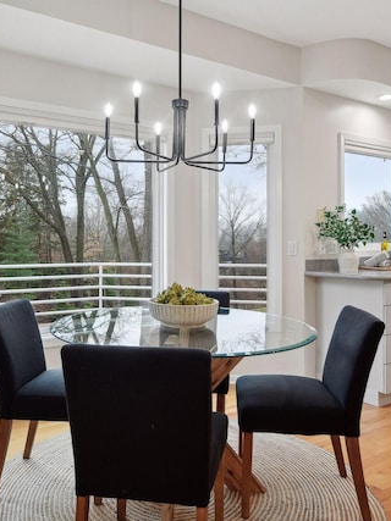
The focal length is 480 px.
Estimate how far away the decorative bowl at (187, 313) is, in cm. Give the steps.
Edges: (149, 313), (218, 310)
Actual size ≈ 27.7 cm
Size in pixels = √((218 − 149)² + (313 − 310)²) = 69 px
Depth = focal length × actual size / size in pixels = 480 × 27.7 / 69 = 192.7 cm
